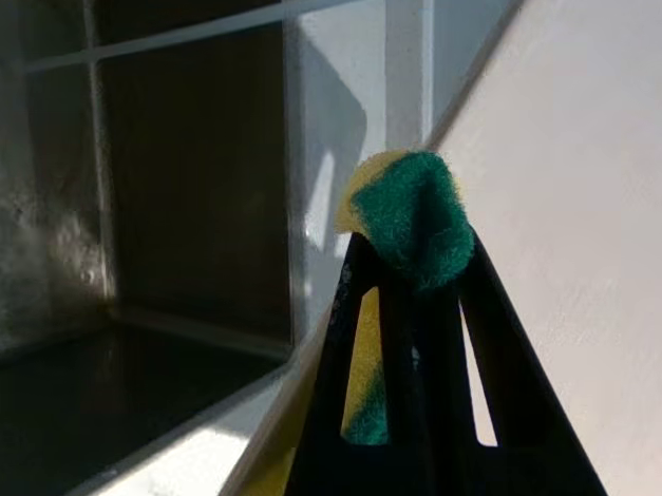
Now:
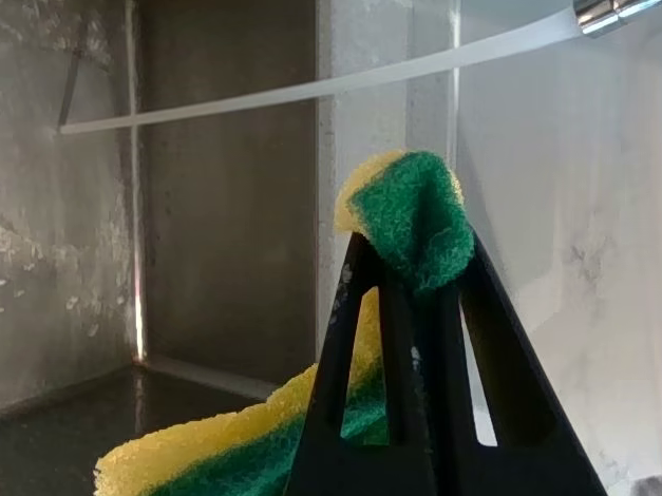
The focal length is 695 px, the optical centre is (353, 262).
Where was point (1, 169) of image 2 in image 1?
out of view
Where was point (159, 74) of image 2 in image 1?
[117, 8]
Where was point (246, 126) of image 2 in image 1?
[210, 61]
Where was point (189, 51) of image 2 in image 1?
out of view
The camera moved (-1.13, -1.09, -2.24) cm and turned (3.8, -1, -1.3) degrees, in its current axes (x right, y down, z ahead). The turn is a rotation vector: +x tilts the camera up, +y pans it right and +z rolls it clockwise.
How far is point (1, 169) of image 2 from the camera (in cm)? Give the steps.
In image 1: out of view, so can't triangulate
Depth by eye ≈ 56.6 cm
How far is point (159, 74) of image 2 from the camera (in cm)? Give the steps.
In image 1: (117, 8)
Lens distortion: small
Corrected for the turn = (117, 8) rotated by (-3.8, 1, 1.3) degrees = (141, 55)
Disparity in y = 55 - 74 = -19 px
Pixels from centre = 55 - 262 = -207 px
Depth = (focal length * move down - pixels from centre * move ahead) / disparity = (695 * (-1.09) - (-207) * (-2.24)) / (-19) = (-757.55 - 463.68) / (-19) = -1221.23 / (-19) = 64.3 cm
